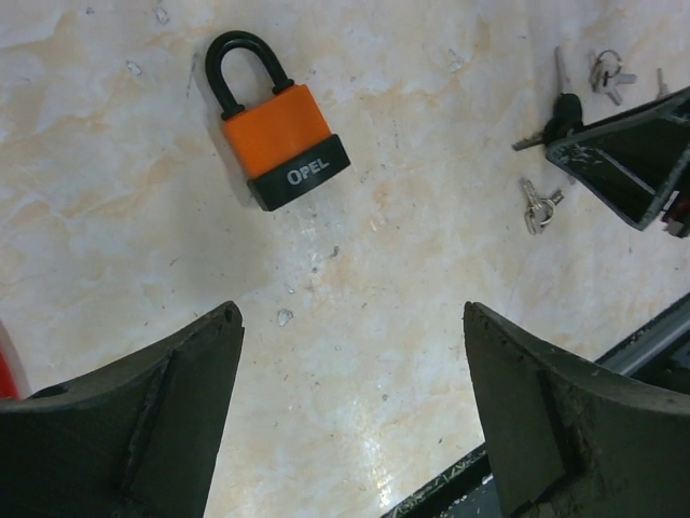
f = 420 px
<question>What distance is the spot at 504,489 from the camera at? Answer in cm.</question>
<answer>10.9 cm</answer>
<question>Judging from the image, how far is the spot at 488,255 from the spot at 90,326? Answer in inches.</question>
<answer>9.1 in</answer>
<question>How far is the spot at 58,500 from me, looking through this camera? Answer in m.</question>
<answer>0.062 m</answer>
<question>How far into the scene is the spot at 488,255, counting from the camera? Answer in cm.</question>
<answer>28.2 cm</answer>
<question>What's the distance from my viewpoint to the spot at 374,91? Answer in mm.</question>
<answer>219 mm</answer>
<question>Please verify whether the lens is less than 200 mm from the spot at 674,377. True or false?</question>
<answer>False</answer>
